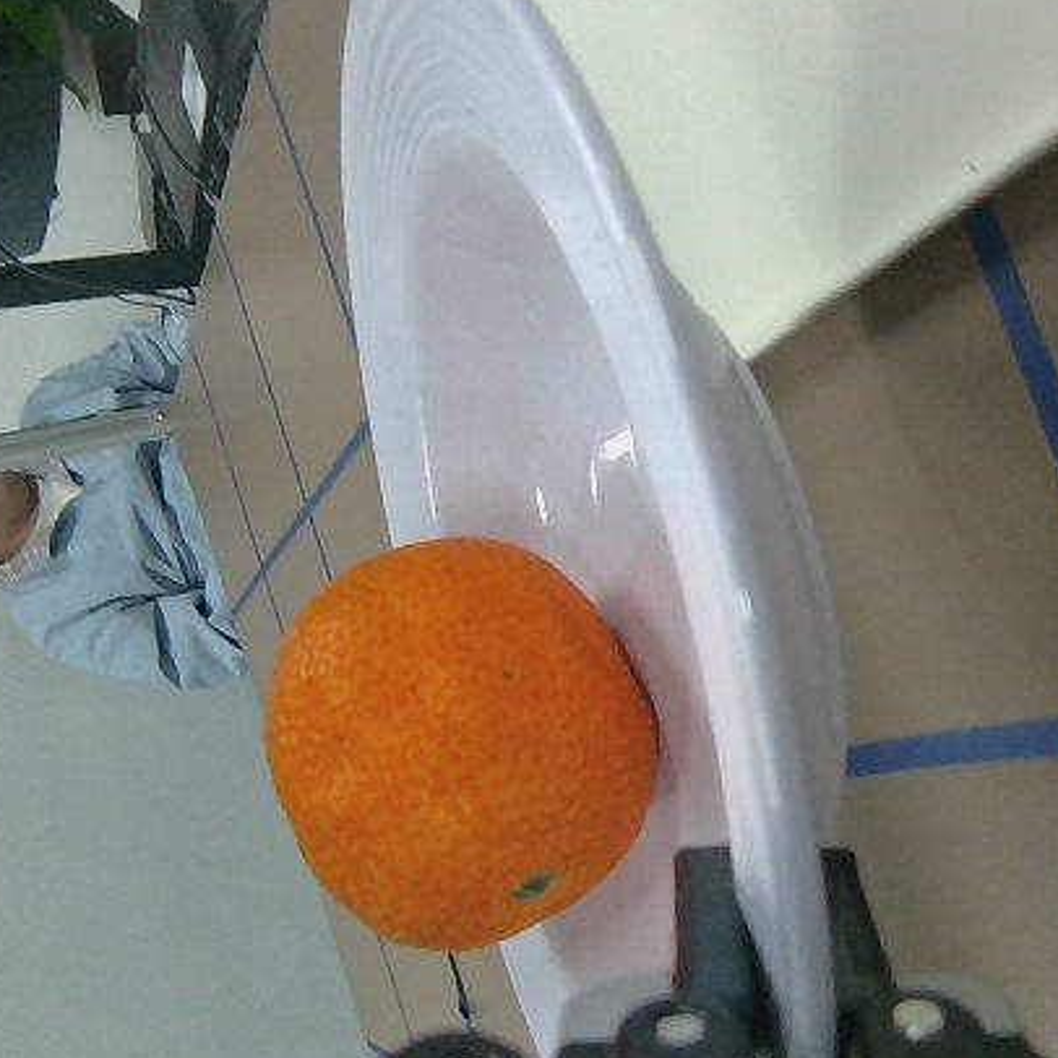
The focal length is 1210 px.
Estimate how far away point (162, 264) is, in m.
1.175
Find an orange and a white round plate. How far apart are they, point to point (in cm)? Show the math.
Orange: at (457, 720), depth ≈ 17.0 cm
White round plate: at (561, 410), depth ≈ 22.3 cm
Offset in the image plane ≈ 4.8 cm
Depth offset = 22.3 - 17.0 = 5.3 cm
Distance = √(offset in the image plane² + depth offset²) = √(4.8² + 5.3²) = 7.2 cm
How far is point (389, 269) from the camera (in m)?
0.238
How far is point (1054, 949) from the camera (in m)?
0.320
